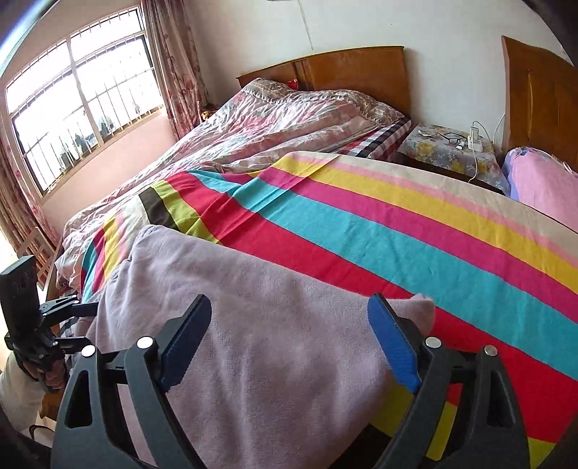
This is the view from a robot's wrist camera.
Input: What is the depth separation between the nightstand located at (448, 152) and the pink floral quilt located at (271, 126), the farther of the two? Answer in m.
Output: approx. 0.484 m
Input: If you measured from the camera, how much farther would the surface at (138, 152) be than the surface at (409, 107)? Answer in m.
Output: approx. 0.636 m
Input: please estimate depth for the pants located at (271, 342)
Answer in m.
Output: approx. 0.130 m
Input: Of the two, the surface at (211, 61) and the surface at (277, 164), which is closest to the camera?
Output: the surface at (277, 164)
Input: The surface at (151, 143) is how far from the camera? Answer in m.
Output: approx. 1.758 m
